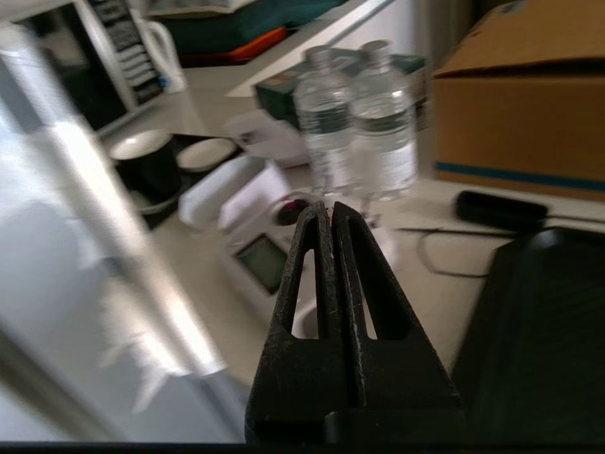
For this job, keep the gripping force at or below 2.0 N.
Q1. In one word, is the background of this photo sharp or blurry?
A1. Blurry

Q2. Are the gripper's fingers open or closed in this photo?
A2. The gripper is closed, with its fingertips together.

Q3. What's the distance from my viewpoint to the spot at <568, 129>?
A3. 461 mm.

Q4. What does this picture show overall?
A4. A black gripper points over a cluttered light-coloured surface holding two clear bottles, a brown cardboard box, dark cups and a white device with a small screen.

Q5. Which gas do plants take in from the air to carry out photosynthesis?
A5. Plants take in carbon dioxide for photosynthesis.

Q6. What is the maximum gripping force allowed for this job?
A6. 2.0 N

